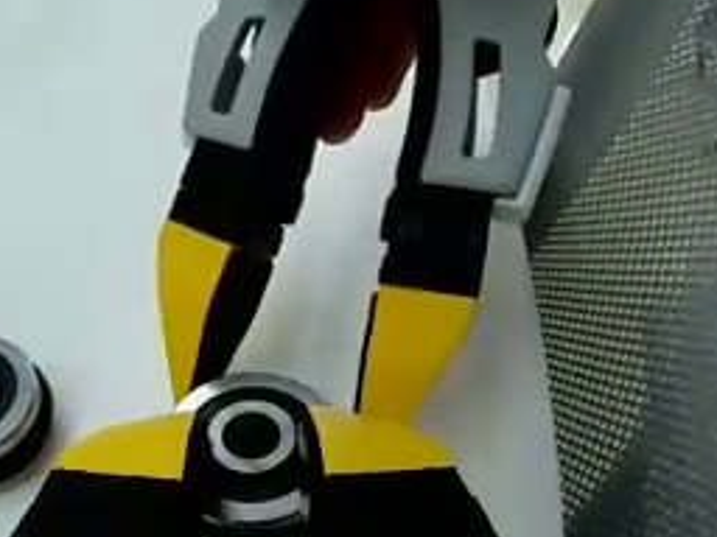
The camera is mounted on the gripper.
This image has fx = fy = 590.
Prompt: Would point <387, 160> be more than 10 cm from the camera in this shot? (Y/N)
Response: Y

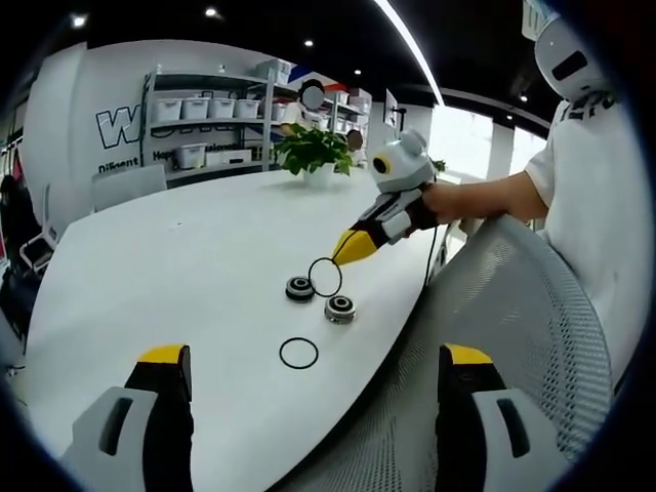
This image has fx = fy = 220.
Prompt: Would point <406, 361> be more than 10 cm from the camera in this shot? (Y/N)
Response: Y

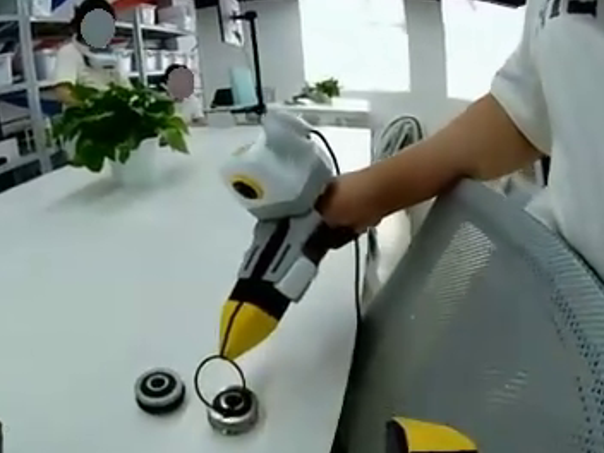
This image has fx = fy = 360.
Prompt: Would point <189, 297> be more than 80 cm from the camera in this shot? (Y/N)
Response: N

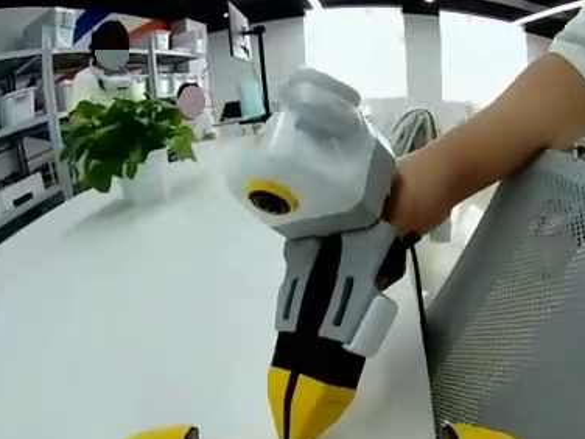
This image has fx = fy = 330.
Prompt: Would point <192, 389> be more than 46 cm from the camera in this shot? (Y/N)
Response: N

